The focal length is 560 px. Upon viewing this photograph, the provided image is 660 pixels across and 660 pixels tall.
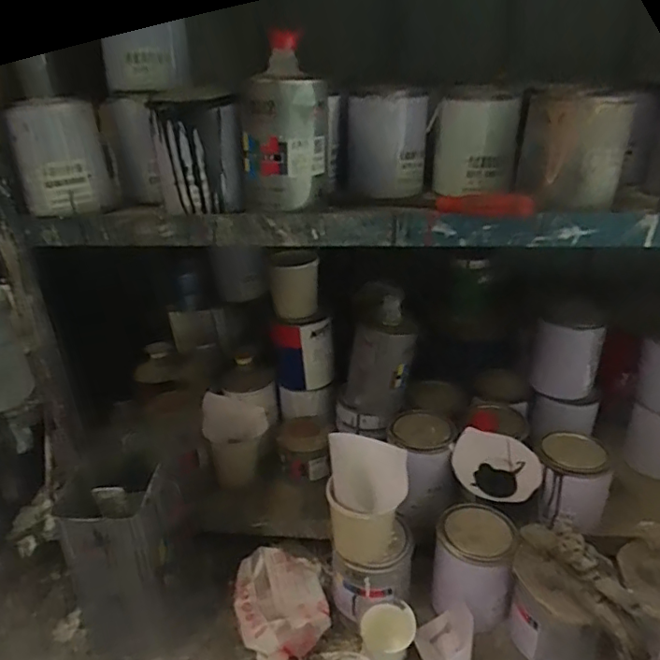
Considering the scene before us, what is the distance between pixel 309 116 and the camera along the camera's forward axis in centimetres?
60.9

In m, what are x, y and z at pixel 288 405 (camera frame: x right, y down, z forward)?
(-0.073, 0.131, 0.975)

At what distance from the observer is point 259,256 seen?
927mm

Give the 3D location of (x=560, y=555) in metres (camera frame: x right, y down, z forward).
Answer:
(0.269, 0.264, 0.654)

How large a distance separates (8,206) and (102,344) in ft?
1.931

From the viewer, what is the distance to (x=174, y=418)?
84.5 centimetres

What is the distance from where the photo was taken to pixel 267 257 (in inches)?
36.74

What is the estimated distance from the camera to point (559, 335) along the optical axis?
88.5 cm

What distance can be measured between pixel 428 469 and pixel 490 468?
9.9 centimetres

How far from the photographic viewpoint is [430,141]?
2.506 ft

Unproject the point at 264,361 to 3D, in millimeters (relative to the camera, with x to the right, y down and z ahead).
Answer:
(-114, 54, 970)

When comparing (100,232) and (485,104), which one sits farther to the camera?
(485,104)

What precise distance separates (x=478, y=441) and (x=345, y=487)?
9.97 inches

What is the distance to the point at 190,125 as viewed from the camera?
603 mm

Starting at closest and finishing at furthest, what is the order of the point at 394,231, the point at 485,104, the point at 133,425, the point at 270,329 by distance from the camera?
the point at 394,231
the point at 485,104
the point at 133,425
the point at 270,329

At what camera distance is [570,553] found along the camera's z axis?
0.648m

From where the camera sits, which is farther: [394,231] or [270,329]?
[270,329]

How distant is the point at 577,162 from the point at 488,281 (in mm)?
429

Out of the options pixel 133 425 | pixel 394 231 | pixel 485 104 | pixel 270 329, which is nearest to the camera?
pixel 394 231

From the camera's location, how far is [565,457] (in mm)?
804

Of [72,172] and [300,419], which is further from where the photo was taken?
[300,419]

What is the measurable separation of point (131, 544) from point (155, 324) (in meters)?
0.569

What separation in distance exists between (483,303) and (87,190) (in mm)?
713
